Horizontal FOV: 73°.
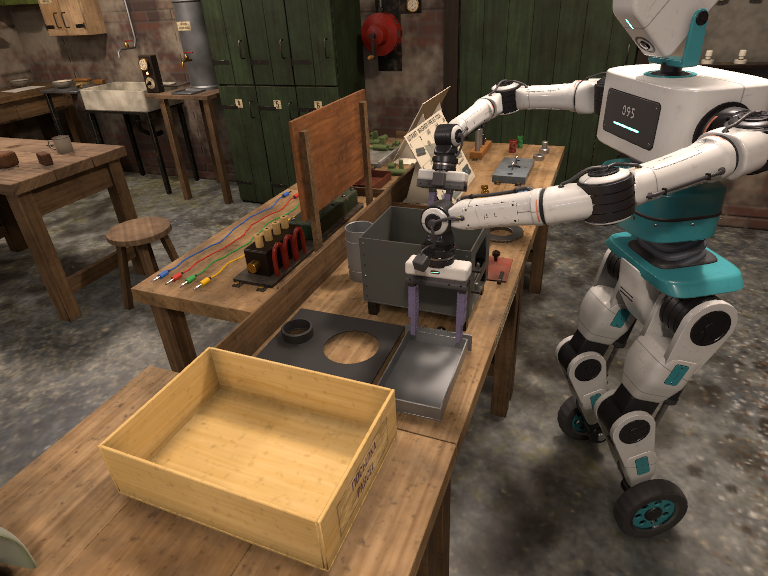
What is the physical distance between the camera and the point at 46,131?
5.139 meters

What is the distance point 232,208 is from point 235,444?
3.492 metres

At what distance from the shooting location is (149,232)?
2654 millimetres

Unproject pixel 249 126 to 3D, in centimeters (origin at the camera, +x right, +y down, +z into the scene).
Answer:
(-100.4, -120.6, 386.6)

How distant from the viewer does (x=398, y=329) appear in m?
1.195

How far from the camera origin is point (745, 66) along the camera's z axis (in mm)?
2815

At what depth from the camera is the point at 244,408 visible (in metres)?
1.005

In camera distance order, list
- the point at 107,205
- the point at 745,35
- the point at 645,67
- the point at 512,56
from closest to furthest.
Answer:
the point at 645,67
the point at 745,35
the point at 512,56
the point at 107,205

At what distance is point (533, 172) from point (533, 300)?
0.827 meters

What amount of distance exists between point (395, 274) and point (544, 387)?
1249 mm

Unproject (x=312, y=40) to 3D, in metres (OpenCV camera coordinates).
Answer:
(-0.465, -1.609, 3.365)

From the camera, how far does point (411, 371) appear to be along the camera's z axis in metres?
1.078

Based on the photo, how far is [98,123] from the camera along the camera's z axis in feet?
16.498

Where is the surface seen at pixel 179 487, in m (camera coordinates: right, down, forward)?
(-0.301, 0.293, 0.761)

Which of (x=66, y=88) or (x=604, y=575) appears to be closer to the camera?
(x=604, y=575)

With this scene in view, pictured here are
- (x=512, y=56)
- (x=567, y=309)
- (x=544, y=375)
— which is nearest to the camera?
(x=544, y=375)

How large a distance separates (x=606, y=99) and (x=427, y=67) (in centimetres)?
264.7

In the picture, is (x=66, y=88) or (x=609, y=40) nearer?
(x=609, y=40)

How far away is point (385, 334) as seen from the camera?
1.180 m

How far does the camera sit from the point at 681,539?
155.4 cm

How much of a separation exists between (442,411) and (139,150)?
498.7 centimetres

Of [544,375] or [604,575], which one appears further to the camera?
[544,375]

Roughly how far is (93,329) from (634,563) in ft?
8.623
